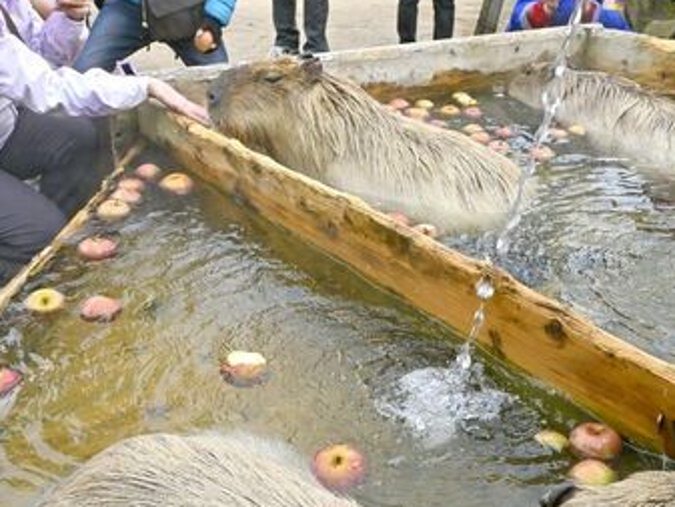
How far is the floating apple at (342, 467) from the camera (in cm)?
216.8
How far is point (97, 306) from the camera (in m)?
2.800
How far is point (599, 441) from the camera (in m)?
2.215
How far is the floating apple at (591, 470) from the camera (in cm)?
213.9
